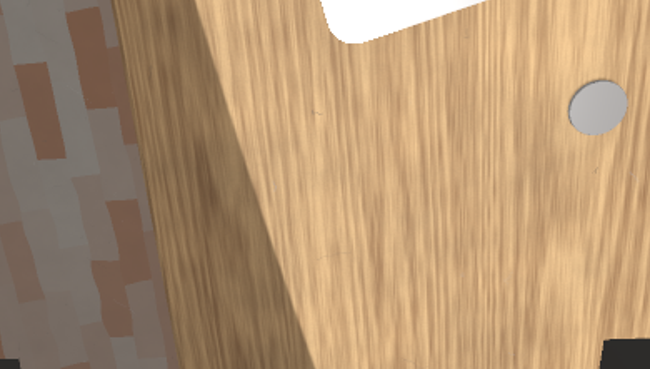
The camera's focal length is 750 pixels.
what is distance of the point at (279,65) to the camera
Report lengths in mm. Approx. 302 millimeters
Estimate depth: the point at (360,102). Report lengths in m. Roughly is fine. Approx. 0.31 meters
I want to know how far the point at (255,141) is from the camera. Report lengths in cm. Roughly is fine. Approx. 32 centimeters
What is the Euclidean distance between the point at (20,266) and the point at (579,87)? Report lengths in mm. Approx. 1092 millimeters
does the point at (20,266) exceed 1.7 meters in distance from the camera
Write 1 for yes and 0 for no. 0
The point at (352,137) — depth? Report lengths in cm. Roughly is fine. Approx. 32 centimeters
